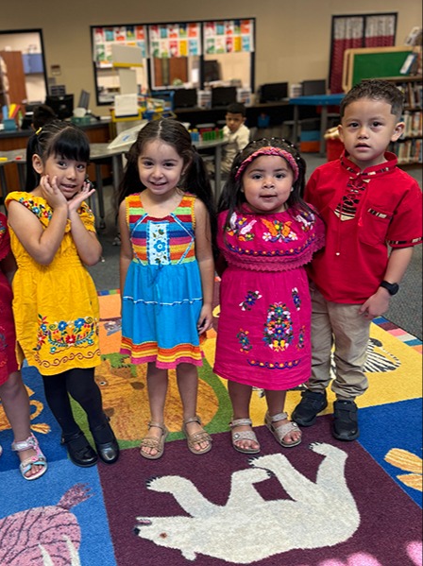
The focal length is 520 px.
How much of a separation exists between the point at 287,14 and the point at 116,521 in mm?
7548

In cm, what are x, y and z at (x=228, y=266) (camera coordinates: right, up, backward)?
(4, 4, -134)

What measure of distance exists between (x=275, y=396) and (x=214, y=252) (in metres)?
0.44

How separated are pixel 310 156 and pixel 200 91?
1.86 m

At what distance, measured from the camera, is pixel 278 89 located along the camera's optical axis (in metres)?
7.33

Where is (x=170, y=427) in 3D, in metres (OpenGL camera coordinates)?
(-0.12, -0.43, -1.55)

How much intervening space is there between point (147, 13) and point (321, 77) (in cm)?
273

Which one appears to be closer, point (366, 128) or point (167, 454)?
point (366, 128)

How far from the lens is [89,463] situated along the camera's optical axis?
1.38m

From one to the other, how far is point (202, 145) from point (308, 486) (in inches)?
111

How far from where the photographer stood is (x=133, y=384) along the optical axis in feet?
5.83

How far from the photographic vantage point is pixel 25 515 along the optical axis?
4.01 ft

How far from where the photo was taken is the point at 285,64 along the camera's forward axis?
7545 mm

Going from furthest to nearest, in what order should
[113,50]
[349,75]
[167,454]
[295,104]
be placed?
[295,104] > [349,75] > [113,50] > [167,454]

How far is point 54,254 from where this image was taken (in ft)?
3.86

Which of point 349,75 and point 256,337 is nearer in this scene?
point 256,337

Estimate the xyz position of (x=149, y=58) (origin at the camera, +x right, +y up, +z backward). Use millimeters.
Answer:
(-834, 3030, -6996)

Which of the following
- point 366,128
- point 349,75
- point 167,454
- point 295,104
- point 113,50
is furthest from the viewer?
point 295,104

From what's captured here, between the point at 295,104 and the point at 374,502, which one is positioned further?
the point at 295,104

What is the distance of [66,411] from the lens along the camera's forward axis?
1.37m

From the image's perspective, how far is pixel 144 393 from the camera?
171 centimetres

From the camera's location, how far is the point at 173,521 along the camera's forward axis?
1204 millimetres

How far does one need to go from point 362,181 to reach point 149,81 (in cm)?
648
